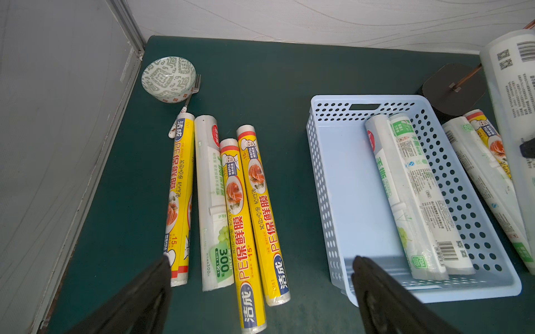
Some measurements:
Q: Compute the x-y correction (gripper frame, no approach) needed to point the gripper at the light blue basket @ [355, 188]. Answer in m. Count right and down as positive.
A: (+0.187, +0.132)
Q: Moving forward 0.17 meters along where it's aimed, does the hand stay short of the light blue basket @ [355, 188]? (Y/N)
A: Y
